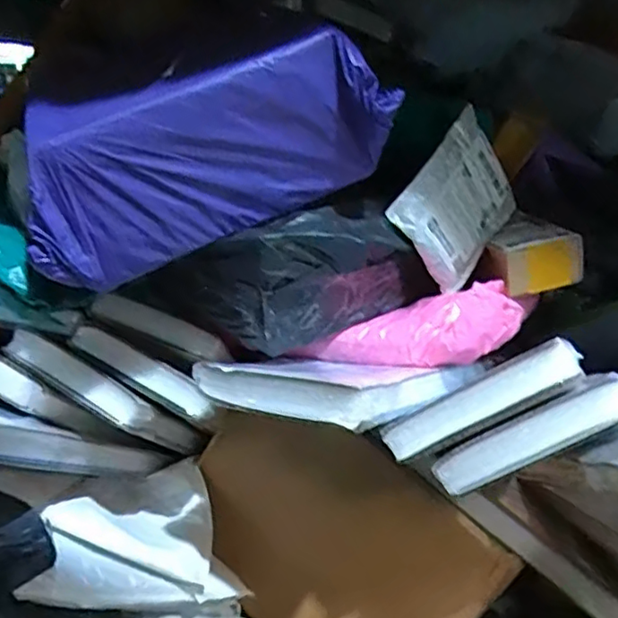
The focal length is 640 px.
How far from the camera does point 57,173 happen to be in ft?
1.406

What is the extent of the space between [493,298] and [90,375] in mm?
375

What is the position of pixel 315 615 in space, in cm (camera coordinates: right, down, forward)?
(0.7, 30.7, 63.8)

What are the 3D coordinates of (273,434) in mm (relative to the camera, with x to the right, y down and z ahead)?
(-38, 136, 689)

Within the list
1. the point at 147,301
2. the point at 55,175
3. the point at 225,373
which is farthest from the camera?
the point at 147,301

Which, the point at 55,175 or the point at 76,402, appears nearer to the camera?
the point at 55,175

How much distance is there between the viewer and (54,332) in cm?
60.6

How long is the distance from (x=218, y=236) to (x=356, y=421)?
0.184m

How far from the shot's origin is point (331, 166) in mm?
504

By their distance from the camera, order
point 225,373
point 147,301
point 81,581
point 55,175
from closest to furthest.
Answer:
point 55,175 < point 225,373 < point 81,581 < point 147,301

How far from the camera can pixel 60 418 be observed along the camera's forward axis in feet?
1.991

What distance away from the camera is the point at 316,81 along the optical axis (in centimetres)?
46.0

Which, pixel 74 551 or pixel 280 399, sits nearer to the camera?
pixel 280 399

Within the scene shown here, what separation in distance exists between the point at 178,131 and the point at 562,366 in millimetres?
314

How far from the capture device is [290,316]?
0.520 m

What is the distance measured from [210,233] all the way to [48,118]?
0.472 ft

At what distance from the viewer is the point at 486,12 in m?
0.783

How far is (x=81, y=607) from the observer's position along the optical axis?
55.2 cm

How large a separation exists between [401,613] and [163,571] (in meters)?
0.229

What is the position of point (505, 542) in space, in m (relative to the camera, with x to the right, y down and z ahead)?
(0.180, 0.213, 0.582)

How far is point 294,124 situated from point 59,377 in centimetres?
31.7

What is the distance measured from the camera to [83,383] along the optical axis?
1.921 feet

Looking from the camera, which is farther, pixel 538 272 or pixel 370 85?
pixel 538 272
